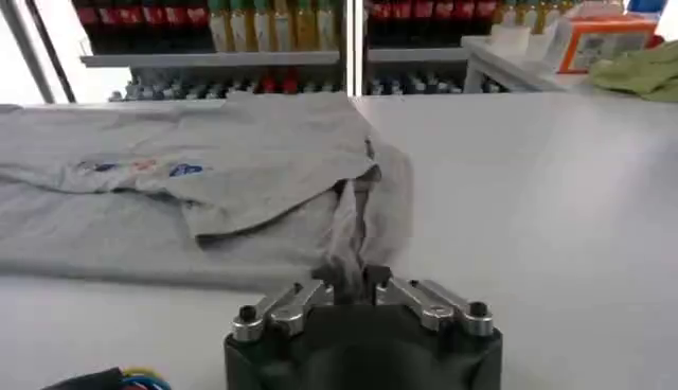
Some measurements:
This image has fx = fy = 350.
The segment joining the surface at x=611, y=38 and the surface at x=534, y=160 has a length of 48 centimeters.
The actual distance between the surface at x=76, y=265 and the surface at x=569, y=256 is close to 35 centimeters.
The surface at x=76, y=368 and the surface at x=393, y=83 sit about 137 centimeters from each other.
